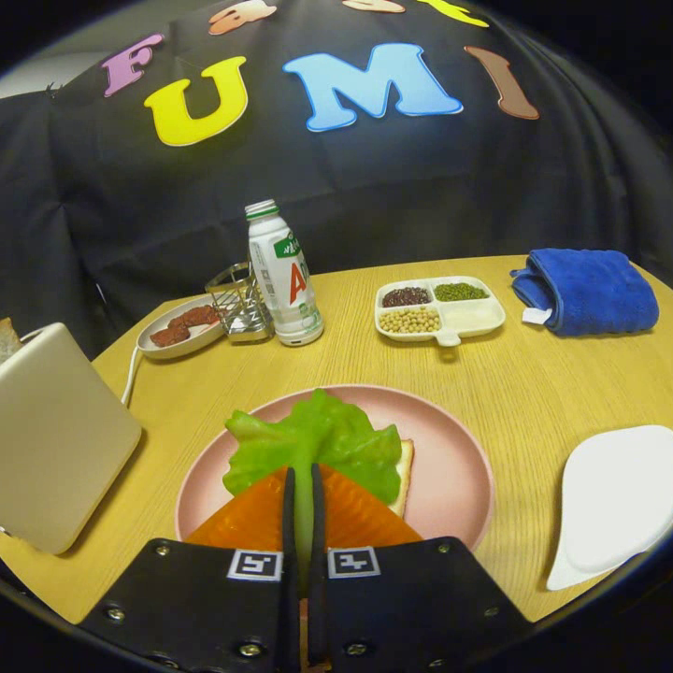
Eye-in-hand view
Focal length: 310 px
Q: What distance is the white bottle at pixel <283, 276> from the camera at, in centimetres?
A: Depth: 34.7 centimetres.
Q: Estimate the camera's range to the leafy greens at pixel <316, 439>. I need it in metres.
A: Estimated at 0.159 metres.
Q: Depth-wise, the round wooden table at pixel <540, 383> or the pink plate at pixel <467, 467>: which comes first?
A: Closer: the pink plate
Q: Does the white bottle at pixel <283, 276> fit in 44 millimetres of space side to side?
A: no
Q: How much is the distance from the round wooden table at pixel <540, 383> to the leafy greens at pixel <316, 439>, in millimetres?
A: Estimated: 226 millimetres.
